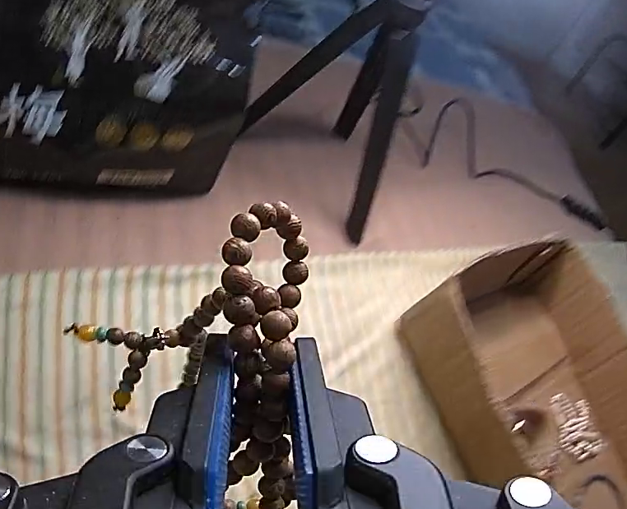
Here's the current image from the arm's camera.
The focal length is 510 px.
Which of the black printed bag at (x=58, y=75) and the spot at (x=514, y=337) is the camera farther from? I'd go with the spot at (x=514, y=337).
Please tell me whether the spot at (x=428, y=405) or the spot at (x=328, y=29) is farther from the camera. the spot at (x=328, y=29)
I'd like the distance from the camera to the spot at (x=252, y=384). About 108 millimetres.
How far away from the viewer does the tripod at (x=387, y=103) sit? Roughly 319 millimetres.
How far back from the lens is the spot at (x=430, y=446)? Estimated at 290 millimetres.
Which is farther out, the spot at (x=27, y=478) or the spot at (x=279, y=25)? The spot at (x=279, y=25), by depth.
